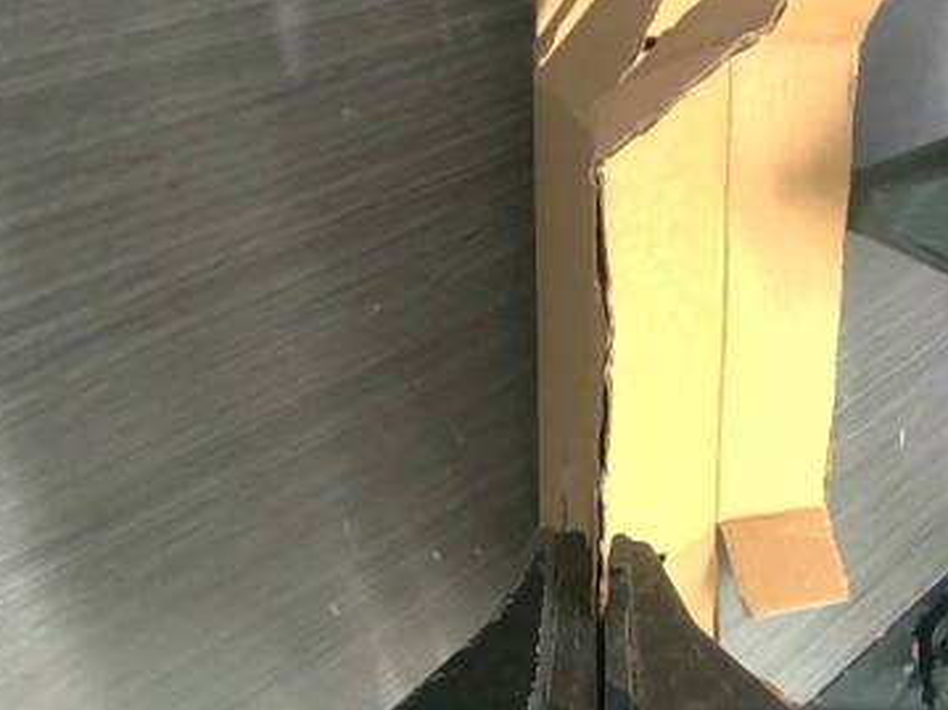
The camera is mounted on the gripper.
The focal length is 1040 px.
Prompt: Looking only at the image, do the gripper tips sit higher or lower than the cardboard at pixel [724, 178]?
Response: lower

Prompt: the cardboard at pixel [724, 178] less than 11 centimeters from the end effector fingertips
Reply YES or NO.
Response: NO

